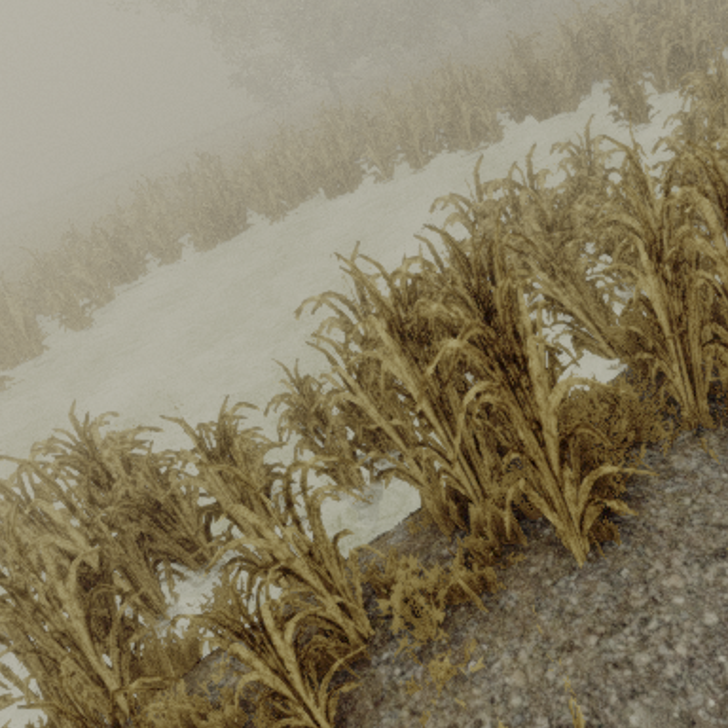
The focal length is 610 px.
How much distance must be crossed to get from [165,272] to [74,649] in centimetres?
1379

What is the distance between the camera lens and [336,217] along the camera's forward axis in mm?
15549

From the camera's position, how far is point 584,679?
10.0ft

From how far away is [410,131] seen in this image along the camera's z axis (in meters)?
14.2

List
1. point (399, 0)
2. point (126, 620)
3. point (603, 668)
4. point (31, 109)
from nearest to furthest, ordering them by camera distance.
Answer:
point (603, 668) → point (126, 620) → point (399, 0) → point (31, 109)

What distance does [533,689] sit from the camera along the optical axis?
10.3 feet

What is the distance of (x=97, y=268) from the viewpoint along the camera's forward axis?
576 inches

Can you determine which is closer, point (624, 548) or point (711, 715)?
point (711, 715)

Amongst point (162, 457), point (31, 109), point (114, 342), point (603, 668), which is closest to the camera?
point (603, 668)

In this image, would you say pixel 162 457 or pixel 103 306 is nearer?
pixel 162 457

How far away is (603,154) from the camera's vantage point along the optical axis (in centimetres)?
809

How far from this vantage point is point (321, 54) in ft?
101

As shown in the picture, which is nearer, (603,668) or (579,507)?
(603,668)

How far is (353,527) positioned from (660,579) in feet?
10.3

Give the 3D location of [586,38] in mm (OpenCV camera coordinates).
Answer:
(5543, -8076, 13947)

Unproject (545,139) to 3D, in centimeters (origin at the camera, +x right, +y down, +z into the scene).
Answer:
(440, -544, 1385)

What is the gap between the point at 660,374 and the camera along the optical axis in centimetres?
466

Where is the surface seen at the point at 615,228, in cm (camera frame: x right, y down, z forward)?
(227, -122, 515)

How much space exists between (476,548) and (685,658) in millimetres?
1280

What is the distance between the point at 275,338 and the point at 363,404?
6.14m

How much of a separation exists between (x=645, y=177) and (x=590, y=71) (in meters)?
12.4
